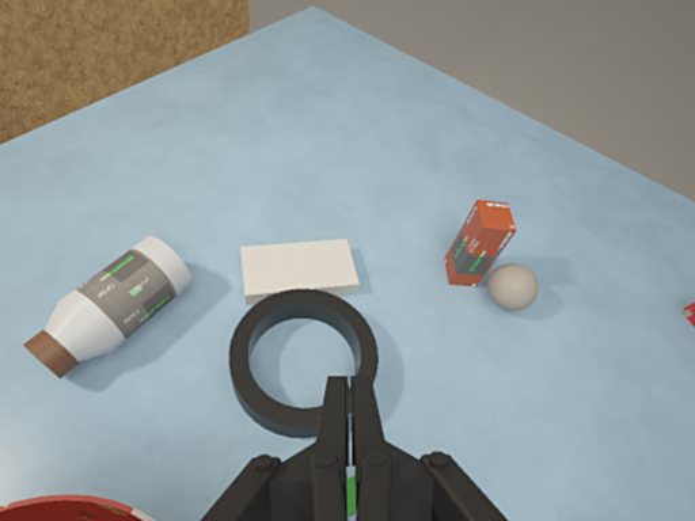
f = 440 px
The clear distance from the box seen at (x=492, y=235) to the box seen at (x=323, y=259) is 8.2 centimetres.
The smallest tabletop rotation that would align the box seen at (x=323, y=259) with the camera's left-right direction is 12 deg.
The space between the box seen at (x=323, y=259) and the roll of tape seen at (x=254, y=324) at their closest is 0.4 centimetres.
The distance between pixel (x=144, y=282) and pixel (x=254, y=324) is 7.7 centimetres.
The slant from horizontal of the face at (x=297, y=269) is 0 deg.
